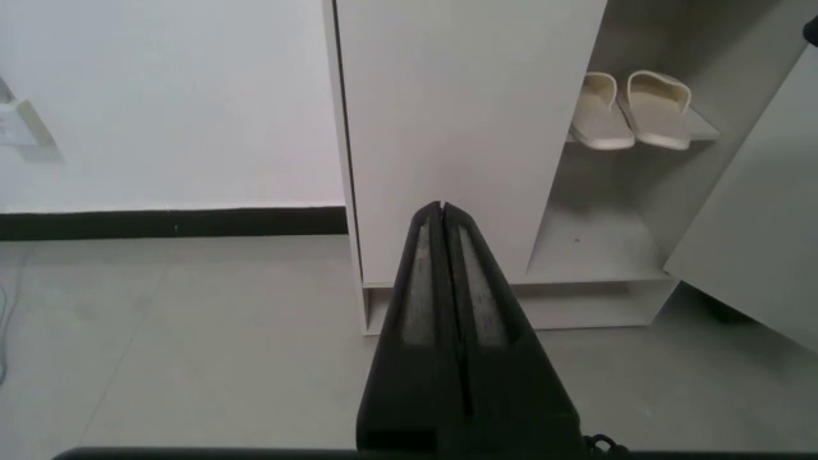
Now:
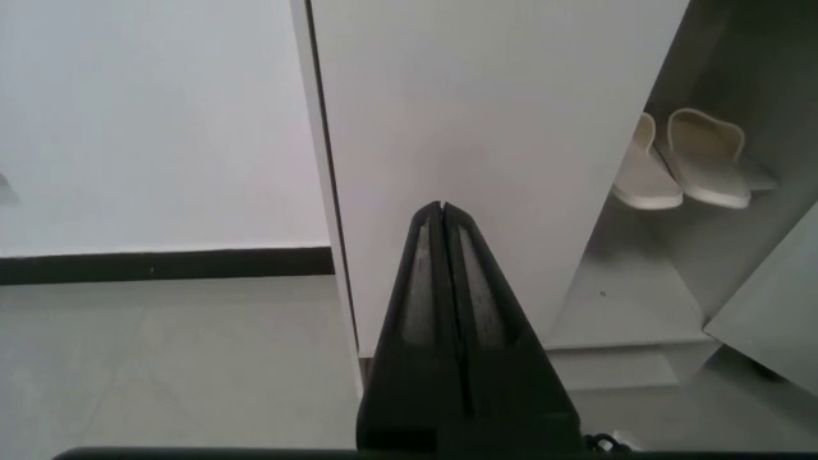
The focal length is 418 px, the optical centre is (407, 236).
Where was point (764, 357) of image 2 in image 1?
[710, 286]
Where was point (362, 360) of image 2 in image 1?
[367, 290]
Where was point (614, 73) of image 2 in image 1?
[566, 25]
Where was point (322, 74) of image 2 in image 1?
[343, 22]
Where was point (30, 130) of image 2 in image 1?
[77, 93]
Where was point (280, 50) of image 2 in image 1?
[298, 22]
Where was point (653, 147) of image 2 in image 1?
[616, 104]
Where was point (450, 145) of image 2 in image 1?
[441, 84]
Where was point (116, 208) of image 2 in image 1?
[148, 167]
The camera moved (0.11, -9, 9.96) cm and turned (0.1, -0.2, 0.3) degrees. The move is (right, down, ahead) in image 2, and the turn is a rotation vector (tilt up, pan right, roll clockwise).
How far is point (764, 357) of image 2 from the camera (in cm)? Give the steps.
Match in image 1: (710, 286)
Lens distortion: small
Corrected for the turn = (710, 286) rotated by (-0.1, 0.2, -0.3) degrees = (713, 285)
Parallax in y = 285 − 357 = -72 px
Pixels from centre = 285 − 236 = 49 px
Depth = (focal length × move down − pixels from centre × move ahead) / parallax = (418 × (-9) − 49 × 9.96) / (-72) = (-3762 − 488.04) / (-72) = -4250.04 / (-72) = 59.0 cm
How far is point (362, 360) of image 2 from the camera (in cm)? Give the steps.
Match in image 1: (367, 290)
Lens distortion: small
Corrected for the turn = (367, 290) rotated by (-0.1, 0.2, -0.3) degrees = (369, 291)
Parallax in y = 291 − 360 = -69 px
Pixels from centre = 291 − 236 = 55 px
Depth = (focal length × move down − pixels from centre × move ahead) / parallax = (418 × (-9) − 55 × 9.96) / (-69) = (-3762 − 547.8) / (-69) = -4309.8 / (-69) = 62.5 cm
